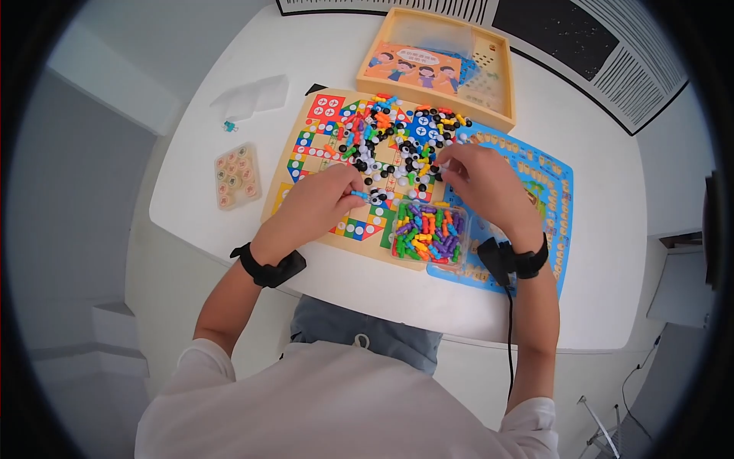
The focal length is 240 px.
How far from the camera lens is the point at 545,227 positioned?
0.34 meters

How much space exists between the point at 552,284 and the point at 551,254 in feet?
0.42

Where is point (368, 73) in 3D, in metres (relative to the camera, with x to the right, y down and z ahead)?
(0.010, -0.308, 0.385)

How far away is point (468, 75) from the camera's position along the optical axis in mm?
375

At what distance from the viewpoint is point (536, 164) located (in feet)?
1.15

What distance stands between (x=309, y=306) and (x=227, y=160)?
0.37 m

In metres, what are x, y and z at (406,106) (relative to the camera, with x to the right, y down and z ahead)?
(0.078, -0.227, 0.380)

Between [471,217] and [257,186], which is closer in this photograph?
[471,217]

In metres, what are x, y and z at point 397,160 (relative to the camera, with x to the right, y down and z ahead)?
(0.056, -0.116, 0.371)

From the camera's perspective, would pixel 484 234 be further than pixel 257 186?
No

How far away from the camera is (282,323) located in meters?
0.64

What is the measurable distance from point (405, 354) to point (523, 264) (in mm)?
316

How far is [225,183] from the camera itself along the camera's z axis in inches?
14.51

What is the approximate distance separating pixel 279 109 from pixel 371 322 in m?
0.49

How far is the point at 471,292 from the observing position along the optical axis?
339 mm

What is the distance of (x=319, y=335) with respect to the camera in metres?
0.45

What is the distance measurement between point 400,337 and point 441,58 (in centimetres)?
62.0

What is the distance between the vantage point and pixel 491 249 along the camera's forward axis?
283mm

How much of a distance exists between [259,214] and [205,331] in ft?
0.73

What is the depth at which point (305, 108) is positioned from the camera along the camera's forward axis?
39.6 cm
